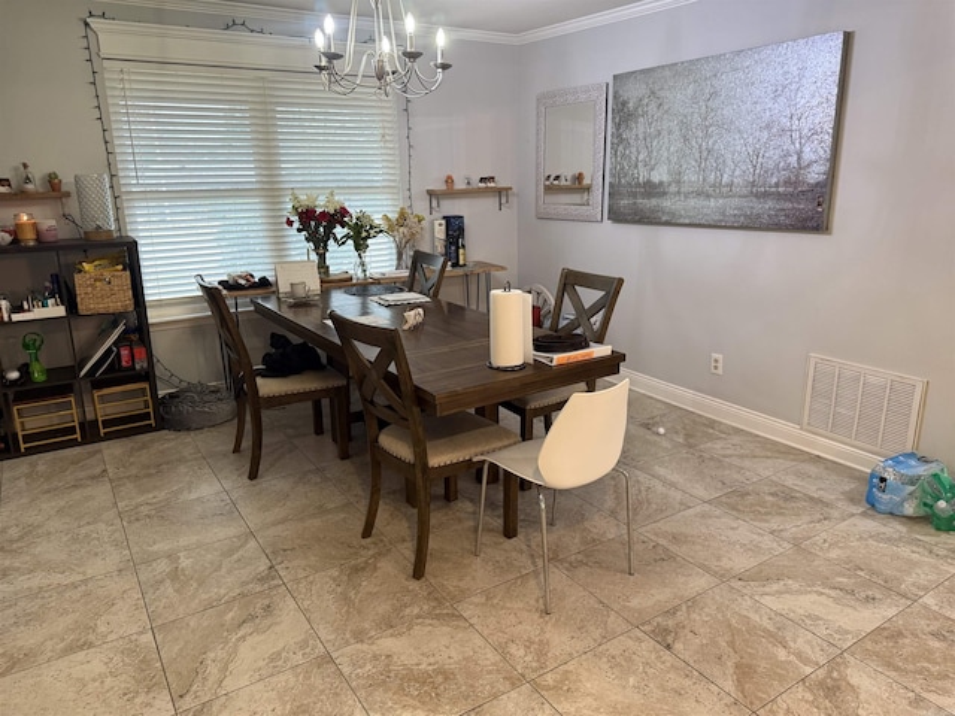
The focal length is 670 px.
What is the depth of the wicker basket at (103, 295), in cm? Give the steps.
Edge pixels: (74, 291), (133, 292)
Actual size ≈ 31.0 cm
Apparent size = √((133 − 74)² + (292 − 291)²) = 59 px
Depth = focal length × actual size ÷ apparent size = 670 × 31.0 ÷ 59 = 352.0 cm
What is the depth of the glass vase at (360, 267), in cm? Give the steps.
Edge pixels: (360, 250), (360, 281)
Actual size ≈ 20.3 cm
Apparent size = 281 − 250 = 31 px
Depth = focal length × actual size ÷ apparent size = 670 × 20.3 ÷ 31 = 438.7 cm
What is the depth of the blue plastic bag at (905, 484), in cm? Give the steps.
Edge pixels: (869, 473), (946, 473)
Actual size ≈ 32.0 cm
Apparent size = 946 − 869 = 77 px
Depth = focal length × actual size ÷ apparent size = 670 × 32.0 ÷ 77 = 278.4 cm
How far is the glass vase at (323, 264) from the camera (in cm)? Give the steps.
Edge pixels: (321, 249), (325, 279)
Actual size ≈ 19.1 cm
Apparent size = √((325 − 321)² + (279 − 249)²) = 30 px
Depth = focal length × actual size ÷ apparent size = 670 × 19.1 ÷ 30 = 426.6 cm
